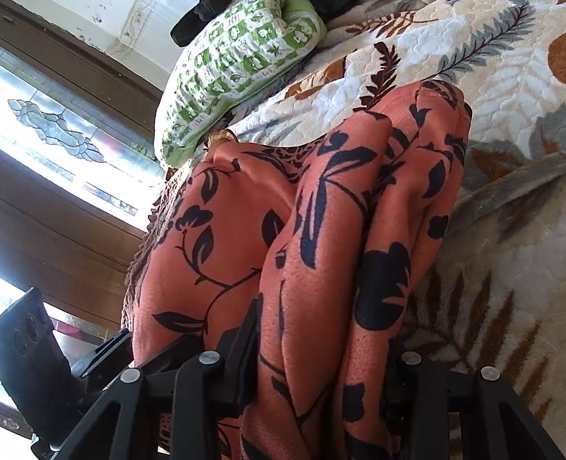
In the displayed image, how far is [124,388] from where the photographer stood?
63 millimetres

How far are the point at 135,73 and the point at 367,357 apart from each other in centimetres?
134.4

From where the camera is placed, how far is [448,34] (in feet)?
0.726

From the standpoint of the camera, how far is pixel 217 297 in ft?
0.502

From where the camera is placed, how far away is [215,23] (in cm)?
43.6

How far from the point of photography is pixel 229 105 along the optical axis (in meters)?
0.531

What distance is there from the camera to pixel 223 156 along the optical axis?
0.208 metres

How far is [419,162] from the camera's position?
0.085 meters

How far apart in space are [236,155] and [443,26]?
1.009 ft

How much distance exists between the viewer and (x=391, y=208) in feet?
0.257

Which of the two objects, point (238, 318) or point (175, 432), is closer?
point (175, 432)

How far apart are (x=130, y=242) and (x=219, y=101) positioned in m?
0.714

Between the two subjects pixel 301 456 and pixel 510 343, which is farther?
pixel 510 343

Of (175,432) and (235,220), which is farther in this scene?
(235,220)

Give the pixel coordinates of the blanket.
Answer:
(544,188)

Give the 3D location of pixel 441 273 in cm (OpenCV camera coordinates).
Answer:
(10.0, 2.8, 15.1)

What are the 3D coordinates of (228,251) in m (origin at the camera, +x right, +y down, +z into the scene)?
(-0.033, 0.013, 0.165)

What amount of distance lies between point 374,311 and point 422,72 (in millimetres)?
290
